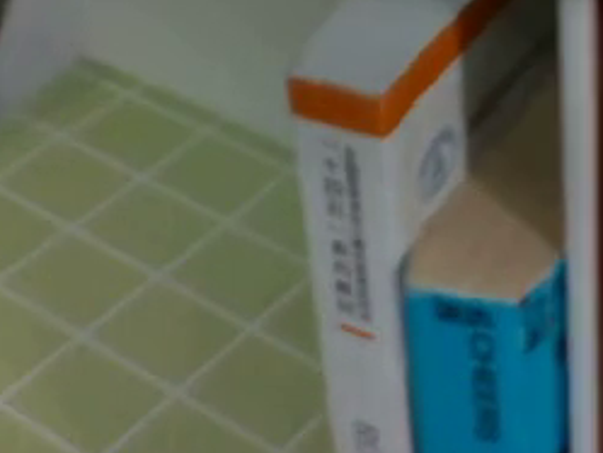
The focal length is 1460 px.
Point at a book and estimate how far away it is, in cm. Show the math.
Location: (487, 260)
Edges: (411, 384), (566, 382)
Size in the image = sqrt((566 - 411)^2 + (384 - 382)^2) = 155 px
Actual size: about 2.6 cm
Distance = focal length * actual size / size in the image = 1460 * 2.6 / 155 = 24.5 cm
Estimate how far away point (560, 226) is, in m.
0.237
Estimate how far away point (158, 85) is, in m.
0.654
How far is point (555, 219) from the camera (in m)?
0.238
